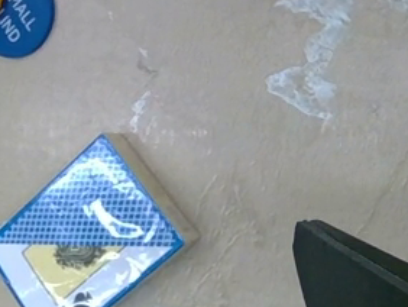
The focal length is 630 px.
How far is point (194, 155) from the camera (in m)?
0.305
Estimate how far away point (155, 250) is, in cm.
28.6
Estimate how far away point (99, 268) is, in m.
0.296
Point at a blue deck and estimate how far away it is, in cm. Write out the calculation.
Location: (90, 239)
Edges: (14, 297), (155, 180)
Apparent size = √((155 − 14)² + (297 − 180)²) = 183 px
True size ≈ 9.4 cm
Depth = focal length × true size / apparent size = 630 × 9.4 / 183 = 32.4 cm
